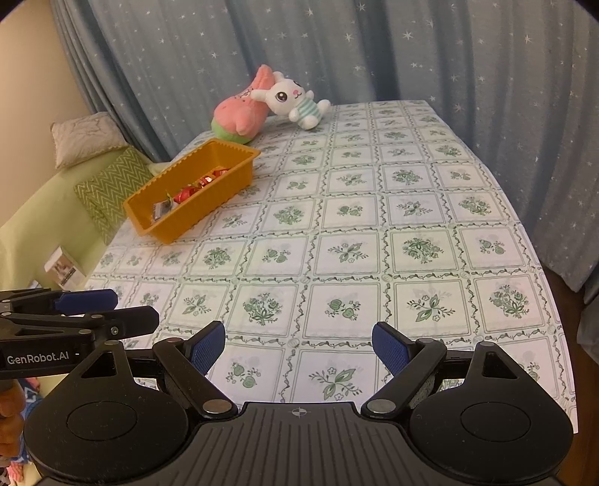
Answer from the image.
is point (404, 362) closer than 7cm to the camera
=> No
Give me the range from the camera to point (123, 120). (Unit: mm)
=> 1236
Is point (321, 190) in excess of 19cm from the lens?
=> Yes
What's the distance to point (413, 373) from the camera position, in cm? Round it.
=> 7
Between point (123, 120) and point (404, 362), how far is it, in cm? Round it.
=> 176
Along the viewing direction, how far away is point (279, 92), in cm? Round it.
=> 61
